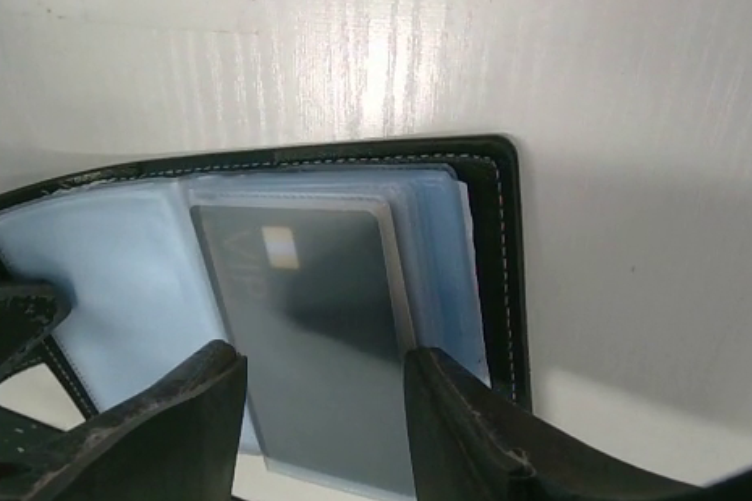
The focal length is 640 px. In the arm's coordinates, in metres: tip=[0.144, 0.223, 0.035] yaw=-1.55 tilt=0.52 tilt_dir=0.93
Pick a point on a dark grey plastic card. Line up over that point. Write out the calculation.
Dark grey plastic card: at (303, 269)
Spot straight below the gripper: (344, 327)
Offset right in the picture ≈ -0.011 m
Offset up in the picture ≈ 0.014 m
Picture right, in the arm's axes = (cos(yaw), sin(yaw)) = (cos(-1.55), sin(-1.55)) = (0.021, -1.000)
Picture up, in the arm's axes = (-sin(yaw), cos(yaw)) = (1.000, 0.021)
Move = offset right × picture right + offset up × picture up = -0.011 × (0.021, -1.000) + 0.014 × (1.000, 0.021) = (0.014, 0.011) m
Goal = tip + move = (0.144, 0.223) + (0.014, 0.011) = (0.158, 0.234) m
Length of the move = √(0.014² + 0.011²) = 0.018 m
Lined up already (within 0.02 m)? 0.018 < 0.02, so yes
